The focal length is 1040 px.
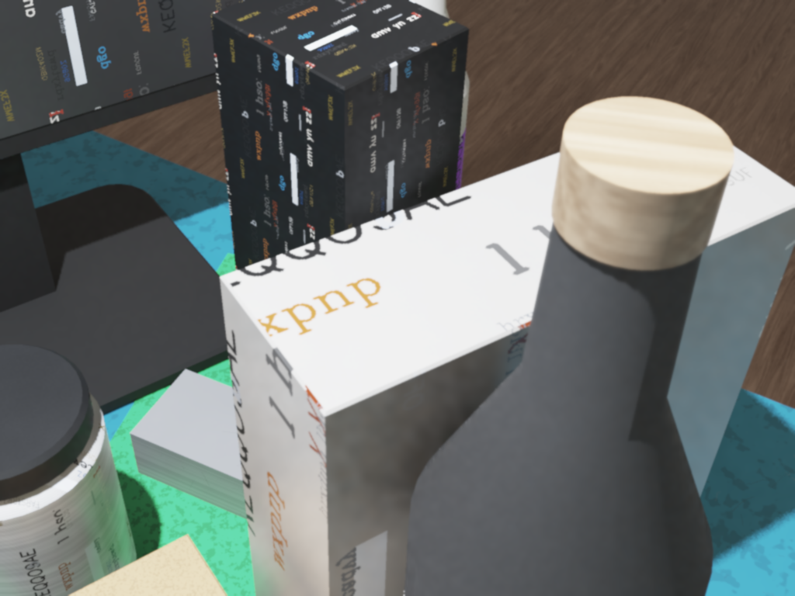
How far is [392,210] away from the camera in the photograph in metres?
0.43

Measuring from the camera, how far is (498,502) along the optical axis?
23.1cm

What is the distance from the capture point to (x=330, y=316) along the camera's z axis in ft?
0.92

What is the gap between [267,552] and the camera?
0.36 m

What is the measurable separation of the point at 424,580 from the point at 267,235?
0.23 metres

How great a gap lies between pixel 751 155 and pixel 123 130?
1.35 m

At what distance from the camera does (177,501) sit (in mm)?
489

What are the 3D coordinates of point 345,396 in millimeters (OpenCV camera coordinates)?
(-13, 24, 259)

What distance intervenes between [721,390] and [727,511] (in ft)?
0.47

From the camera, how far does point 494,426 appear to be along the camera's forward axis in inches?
9.18

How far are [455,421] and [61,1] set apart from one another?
300 mm

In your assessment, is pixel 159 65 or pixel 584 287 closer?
pixel 584 287

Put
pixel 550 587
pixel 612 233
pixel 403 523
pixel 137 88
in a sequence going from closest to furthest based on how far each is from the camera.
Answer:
1. pixel 612 233
2. pixel 550 587
3. pixel 403 523
4. pixel 137 88

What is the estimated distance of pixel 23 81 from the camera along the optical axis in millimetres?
484

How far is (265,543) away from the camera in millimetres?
357

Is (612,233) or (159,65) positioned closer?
(612,233)

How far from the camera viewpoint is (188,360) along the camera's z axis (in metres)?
0.54

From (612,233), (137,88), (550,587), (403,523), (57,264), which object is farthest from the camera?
(57,264)

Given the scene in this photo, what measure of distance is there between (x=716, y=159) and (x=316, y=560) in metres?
0.18

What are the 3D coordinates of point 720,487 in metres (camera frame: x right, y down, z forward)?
(0.156, 0.092, 0.506)

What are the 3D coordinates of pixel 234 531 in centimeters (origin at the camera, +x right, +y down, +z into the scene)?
(-7.5, 10.7, 47.8)

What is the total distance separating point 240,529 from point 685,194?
350mm
